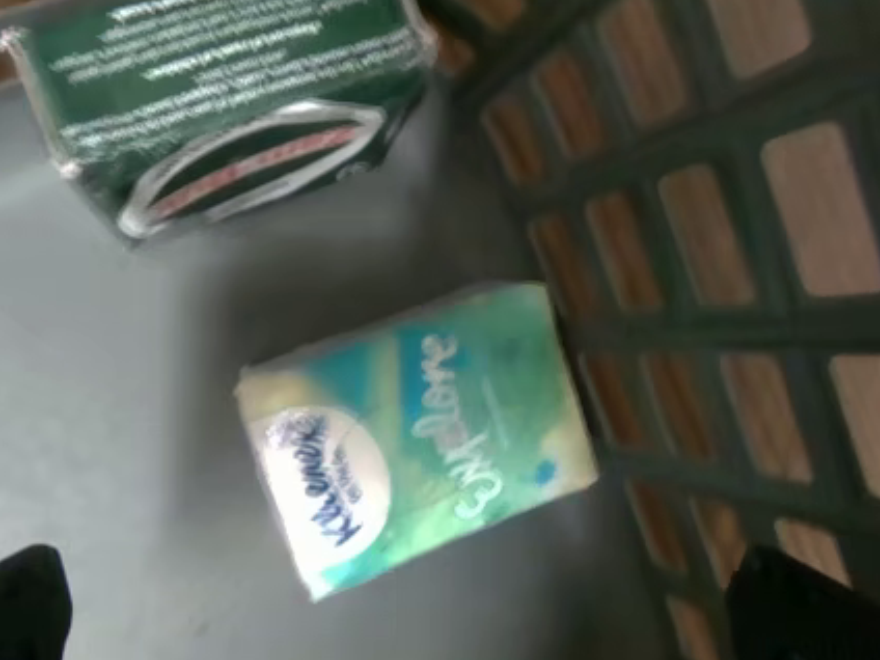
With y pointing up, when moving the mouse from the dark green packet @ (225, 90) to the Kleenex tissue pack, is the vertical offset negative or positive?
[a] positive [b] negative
b
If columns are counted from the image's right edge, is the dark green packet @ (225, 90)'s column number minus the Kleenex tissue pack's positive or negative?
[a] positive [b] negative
a
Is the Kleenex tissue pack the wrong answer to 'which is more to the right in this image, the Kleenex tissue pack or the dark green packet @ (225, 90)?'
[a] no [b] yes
a
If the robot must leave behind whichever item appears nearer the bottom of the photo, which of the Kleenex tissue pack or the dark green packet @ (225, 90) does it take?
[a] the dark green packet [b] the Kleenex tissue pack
a
